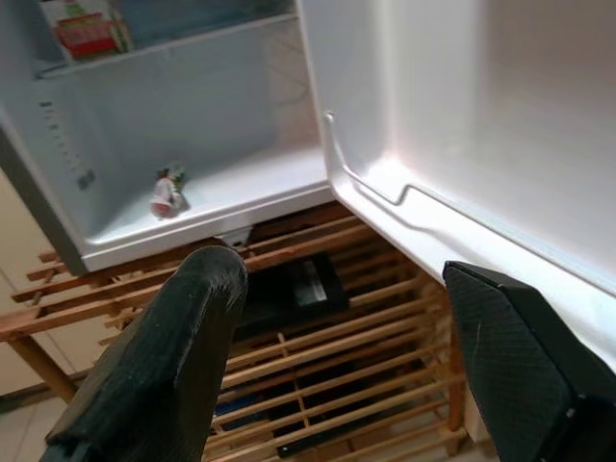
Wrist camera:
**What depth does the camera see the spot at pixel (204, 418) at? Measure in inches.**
2.9 inches.

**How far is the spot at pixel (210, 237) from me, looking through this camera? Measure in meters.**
0.491 meters.

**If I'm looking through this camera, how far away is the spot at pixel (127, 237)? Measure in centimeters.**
47.5 centimeters.

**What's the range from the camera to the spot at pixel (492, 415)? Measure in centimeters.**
8.0 centimeters.

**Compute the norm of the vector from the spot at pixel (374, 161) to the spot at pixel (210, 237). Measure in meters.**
0.235 meters.

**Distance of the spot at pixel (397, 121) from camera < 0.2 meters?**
No.

